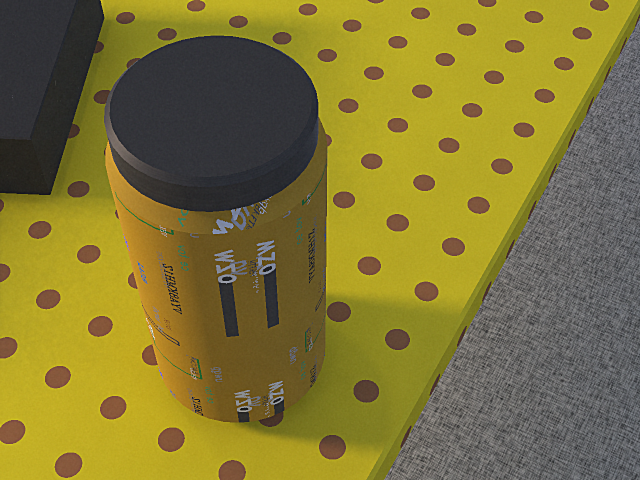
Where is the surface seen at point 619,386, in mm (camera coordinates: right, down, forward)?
(387, 189, 1222)

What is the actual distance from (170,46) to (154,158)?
48 millimetres

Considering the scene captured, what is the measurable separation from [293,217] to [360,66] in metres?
0.241

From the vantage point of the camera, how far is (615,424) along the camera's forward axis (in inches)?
46.81

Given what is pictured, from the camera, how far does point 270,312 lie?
32.0cm

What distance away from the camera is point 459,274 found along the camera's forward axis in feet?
1.401

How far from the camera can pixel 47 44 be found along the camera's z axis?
0.463 metres

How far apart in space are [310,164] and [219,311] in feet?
0.195

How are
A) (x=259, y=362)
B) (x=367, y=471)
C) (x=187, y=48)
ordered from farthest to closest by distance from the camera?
(x=367, y=471)
(x=259, y=362)
(x=187, y=48)

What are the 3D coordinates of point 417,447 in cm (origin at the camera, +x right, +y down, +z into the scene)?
(12.1, 25.7, 117.0)

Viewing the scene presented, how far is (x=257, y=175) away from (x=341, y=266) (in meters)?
0.165

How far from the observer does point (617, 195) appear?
1.421m

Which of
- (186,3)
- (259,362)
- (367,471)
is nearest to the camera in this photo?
(259,362)

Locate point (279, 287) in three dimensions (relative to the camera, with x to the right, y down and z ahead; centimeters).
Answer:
(-1.3, 1.6, 31.2)

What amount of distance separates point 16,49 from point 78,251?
0.354 ft

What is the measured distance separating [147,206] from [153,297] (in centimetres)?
5.0

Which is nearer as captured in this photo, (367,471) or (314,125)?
(314,125)

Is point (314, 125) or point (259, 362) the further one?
point (259, 362)

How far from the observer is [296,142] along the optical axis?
27.6 cm

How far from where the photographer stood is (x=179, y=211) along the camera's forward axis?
280 millimetres

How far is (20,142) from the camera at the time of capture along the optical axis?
42.6 cm

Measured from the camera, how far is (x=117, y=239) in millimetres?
439
